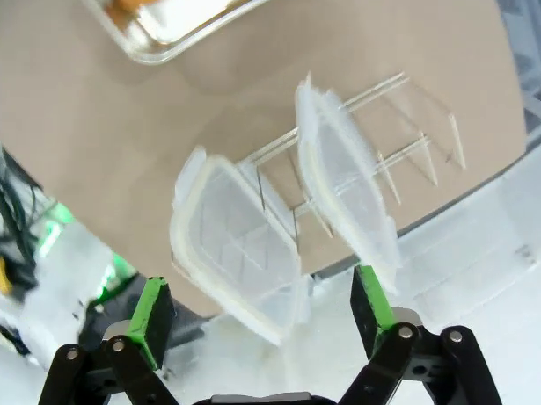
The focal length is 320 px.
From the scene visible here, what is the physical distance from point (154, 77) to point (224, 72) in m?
0.072

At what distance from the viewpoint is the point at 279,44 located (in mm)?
285

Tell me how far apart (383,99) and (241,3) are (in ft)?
0.584

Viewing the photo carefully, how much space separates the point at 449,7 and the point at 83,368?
0.408m

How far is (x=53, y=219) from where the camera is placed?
0.518 meters

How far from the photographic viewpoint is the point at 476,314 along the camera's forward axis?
1.039 meters

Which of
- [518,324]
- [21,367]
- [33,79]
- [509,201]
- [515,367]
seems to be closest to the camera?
[33,79]

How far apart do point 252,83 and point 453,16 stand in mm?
237

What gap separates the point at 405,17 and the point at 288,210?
0.263 metres

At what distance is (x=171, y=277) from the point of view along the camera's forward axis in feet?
1.456

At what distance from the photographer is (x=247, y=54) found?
289 millimetres

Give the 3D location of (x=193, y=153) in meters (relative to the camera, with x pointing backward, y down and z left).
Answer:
(-0.341, -0.054, 0.085)

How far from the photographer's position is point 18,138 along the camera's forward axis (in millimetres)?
313

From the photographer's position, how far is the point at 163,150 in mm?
338

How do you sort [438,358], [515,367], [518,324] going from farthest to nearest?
[518,324] → [515,367] → [438,358]

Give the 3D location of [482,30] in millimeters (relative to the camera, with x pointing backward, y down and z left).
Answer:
(-273, -202, -245)

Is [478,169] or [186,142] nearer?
[186,142]

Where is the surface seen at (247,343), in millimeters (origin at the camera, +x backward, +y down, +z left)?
(-1649, 783, 128)

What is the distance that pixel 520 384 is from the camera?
72.8 centimetres

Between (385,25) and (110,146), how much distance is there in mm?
325

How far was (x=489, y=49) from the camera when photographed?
0.937ft

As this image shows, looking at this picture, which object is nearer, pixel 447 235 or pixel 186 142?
pixel 186 142

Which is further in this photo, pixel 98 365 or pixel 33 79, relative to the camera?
pixel 33 79
